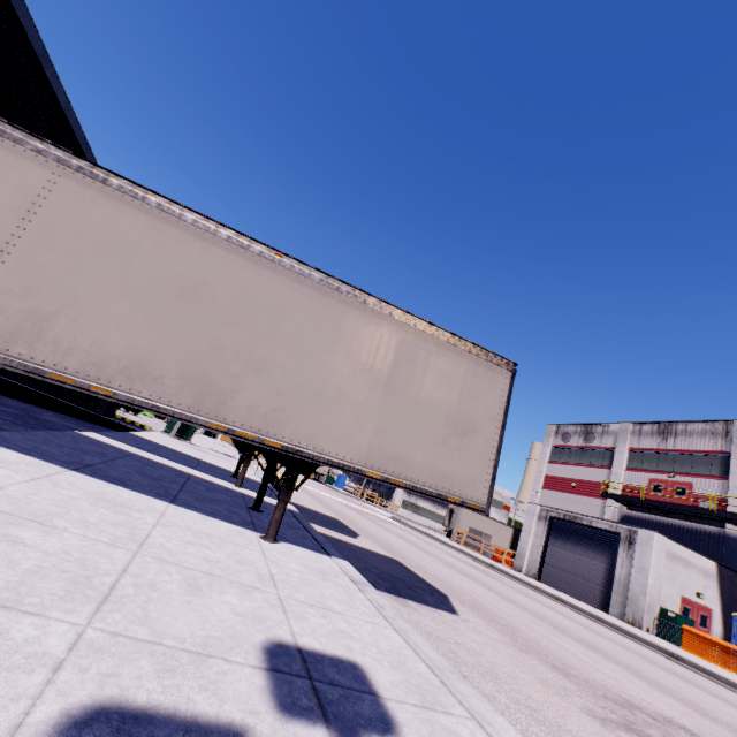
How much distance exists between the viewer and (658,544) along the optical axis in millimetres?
19719

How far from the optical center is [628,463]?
1228 inches

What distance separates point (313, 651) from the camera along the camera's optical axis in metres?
2.56

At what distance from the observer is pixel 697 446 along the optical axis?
27219mm

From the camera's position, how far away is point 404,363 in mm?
6215

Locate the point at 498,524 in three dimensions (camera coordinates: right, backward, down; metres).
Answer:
(14.73, -41.91, 17.74)

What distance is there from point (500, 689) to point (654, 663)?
36.1 ft

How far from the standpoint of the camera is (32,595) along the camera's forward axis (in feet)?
6.29

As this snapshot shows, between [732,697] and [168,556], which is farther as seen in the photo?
[732,697]

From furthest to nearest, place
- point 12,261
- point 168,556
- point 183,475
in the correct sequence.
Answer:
point 183,475 → point 12,261 → point 168,556

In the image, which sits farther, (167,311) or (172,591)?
(167,311)

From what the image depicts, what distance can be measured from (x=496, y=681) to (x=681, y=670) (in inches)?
502

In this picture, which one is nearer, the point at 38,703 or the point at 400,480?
the point at 38,703

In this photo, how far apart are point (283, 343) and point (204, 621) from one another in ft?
12.2

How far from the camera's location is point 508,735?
2445 mm

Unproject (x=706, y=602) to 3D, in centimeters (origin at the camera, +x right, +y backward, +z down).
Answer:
(1900, -2072, 1318)

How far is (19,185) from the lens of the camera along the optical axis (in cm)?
459

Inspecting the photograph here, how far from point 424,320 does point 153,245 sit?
4281mm

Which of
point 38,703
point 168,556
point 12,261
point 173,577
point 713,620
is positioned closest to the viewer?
point 38,703

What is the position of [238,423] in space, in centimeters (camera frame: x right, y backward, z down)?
(-179, -510, 76)

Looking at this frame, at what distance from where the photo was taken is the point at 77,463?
514cm

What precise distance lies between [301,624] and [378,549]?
870cm

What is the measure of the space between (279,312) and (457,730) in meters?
4.88
